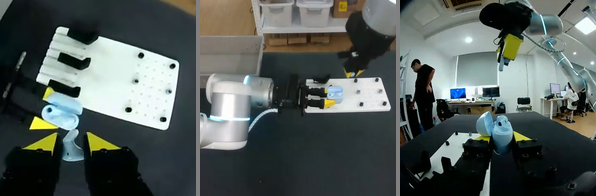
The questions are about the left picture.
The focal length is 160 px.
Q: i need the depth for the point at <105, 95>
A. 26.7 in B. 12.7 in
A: B. 12.7 in
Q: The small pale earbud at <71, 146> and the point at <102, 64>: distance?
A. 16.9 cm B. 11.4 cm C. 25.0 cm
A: C. 25.0 cm
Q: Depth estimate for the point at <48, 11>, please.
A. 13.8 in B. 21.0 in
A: A. 13.8 in
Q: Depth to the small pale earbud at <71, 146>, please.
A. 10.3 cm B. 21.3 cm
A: A. 10.3 cm
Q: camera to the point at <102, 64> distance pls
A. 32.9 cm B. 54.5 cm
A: A. 32.9 cm
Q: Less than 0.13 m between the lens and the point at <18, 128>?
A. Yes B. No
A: B. No
